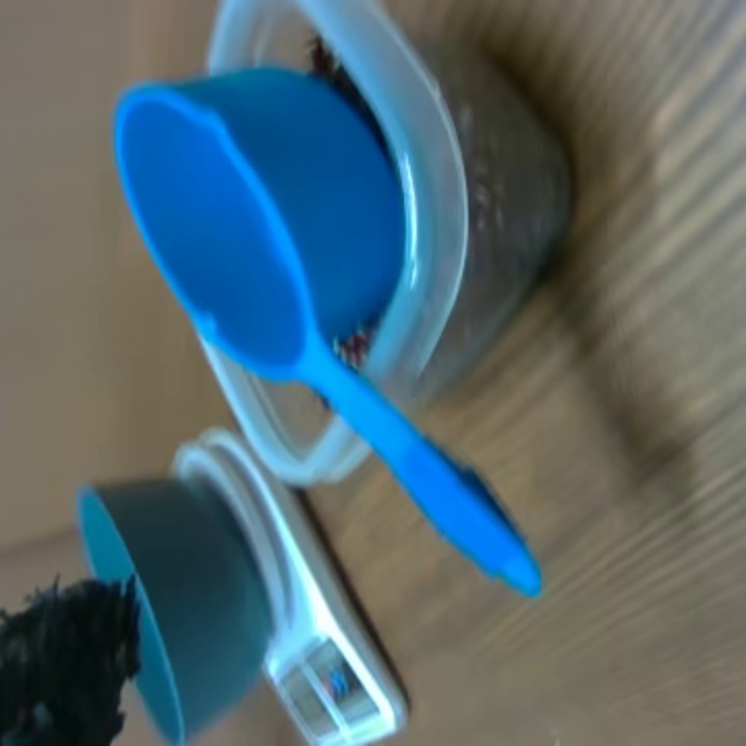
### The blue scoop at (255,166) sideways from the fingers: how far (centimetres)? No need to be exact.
left 5

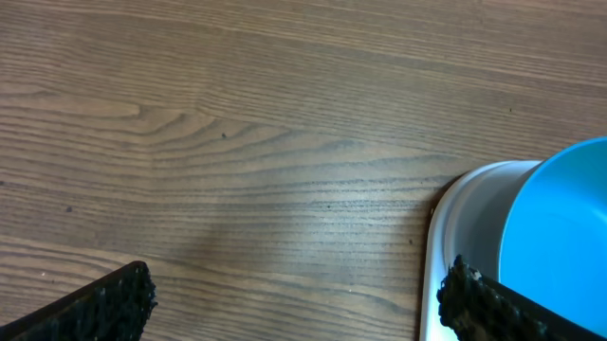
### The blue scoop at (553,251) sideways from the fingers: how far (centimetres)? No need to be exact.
right 17

